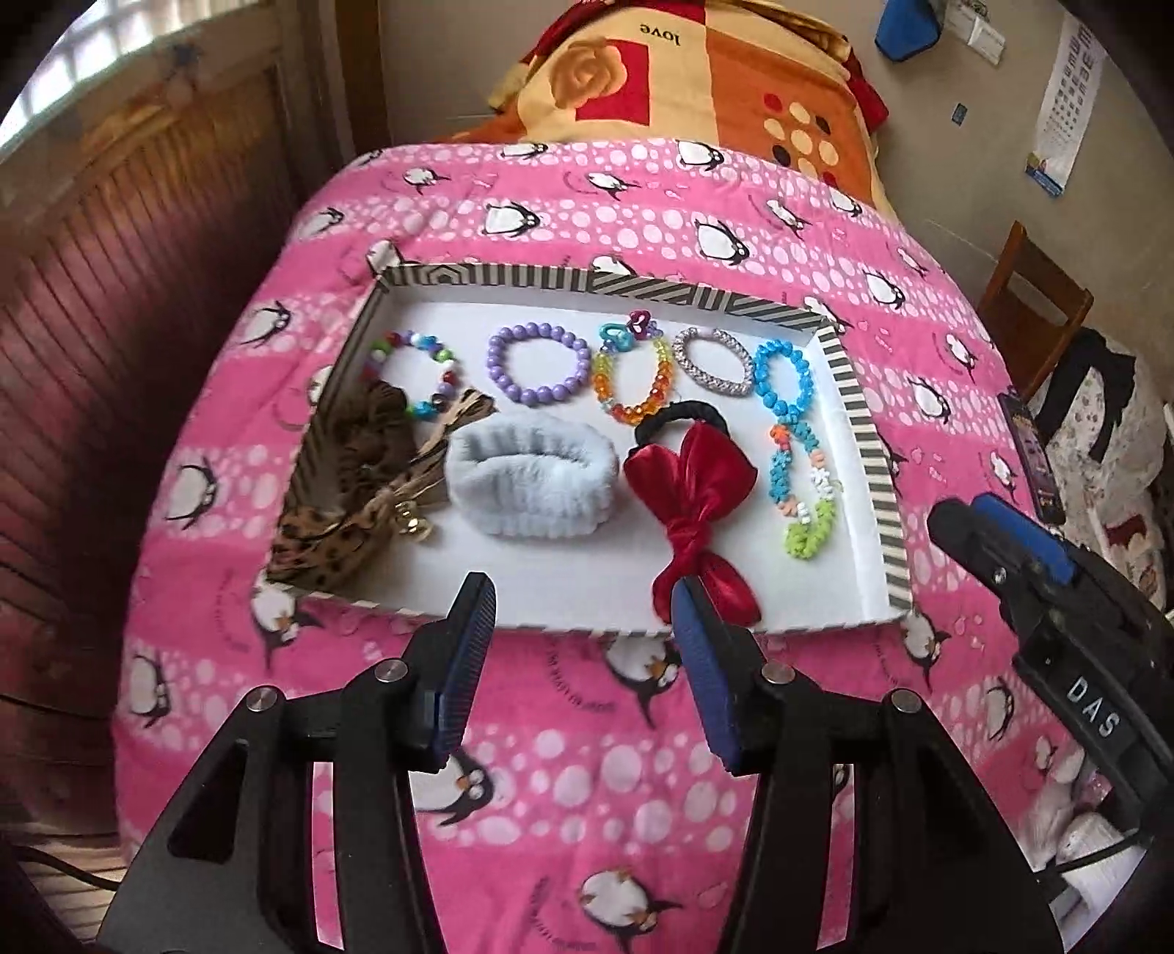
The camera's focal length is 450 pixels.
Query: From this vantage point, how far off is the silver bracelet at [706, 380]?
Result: 28.2 cm
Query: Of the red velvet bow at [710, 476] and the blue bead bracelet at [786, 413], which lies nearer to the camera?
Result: the red velvet bow
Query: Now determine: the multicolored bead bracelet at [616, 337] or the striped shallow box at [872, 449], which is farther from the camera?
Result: the multicolored bead bracelet
